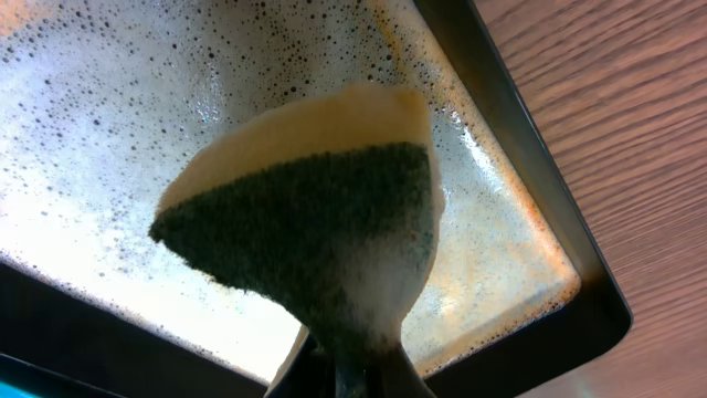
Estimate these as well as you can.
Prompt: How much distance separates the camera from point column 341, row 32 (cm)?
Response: Estimated at 11.0 cm.

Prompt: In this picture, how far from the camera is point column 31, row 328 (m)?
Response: About 0.134 m from the camera.

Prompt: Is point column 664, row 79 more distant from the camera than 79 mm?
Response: yes

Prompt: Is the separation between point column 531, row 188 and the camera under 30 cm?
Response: yes

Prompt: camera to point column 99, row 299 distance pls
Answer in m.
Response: That's 0.156 m.

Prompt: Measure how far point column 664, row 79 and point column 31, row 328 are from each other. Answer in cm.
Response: Just about 26.7 cm.

